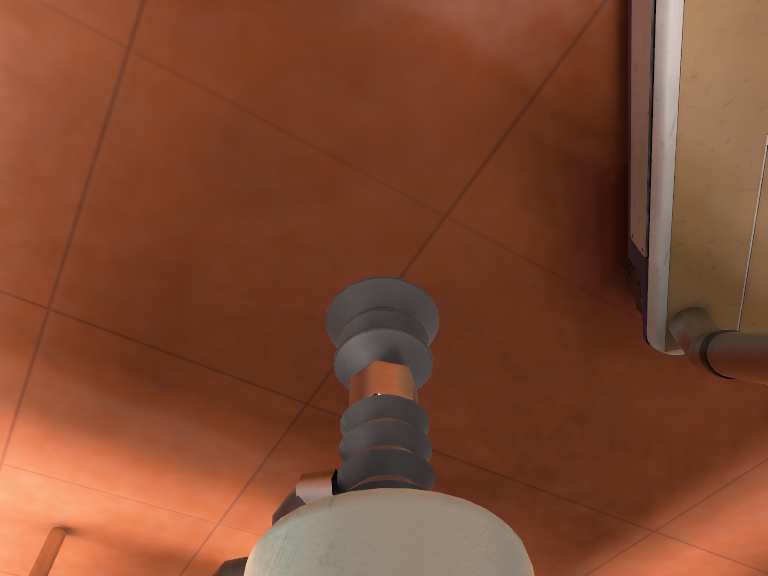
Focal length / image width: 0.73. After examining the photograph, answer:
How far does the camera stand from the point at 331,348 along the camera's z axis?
0.957 m

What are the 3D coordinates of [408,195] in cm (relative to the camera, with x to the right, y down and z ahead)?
(3.4, -12.9, 78.8)

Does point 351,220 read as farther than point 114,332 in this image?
No

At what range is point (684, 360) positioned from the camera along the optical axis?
99.1 cm

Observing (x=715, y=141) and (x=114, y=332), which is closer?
(x=715, y=141)

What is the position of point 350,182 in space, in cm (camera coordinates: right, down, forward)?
(-4.6, -14.5, 77.5)

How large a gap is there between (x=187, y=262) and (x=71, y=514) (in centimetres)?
76.2

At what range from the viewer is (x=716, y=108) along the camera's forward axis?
580 mm

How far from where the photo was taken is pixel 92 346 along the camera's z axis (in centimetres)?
94.3

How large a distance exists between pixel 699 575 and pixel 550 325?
100.5 cm

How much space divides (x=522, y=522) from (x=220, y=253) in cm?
92.5

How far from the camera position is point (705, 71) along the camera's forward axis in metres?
0.557

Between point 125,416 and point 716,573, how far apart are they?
1474mm

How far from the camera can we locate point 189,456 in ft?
3.679

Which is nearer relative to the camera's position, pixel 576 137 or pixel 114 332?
pixel 576 137

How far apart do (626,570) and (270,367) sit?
1.090 meters

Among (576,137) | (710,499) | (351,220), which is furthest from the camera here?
(710,499)

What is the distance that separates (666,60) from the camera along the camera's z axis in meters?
0.554

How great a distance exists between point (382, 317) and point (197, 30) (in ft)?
2.162

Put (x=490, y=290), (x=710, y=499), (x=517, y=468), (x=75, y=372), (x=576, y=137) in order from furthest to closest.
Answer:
(x=710, y=499) → (x=517, y=468) → (x=75, y=372) → (x=490, y=290) → (x=576, y=137)

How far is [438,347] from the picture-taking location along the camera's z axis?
0.961 m

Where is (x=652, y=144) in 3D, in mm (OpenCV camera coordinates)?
(292, -156, 615)

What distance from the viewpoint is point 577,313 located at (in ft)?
3.026
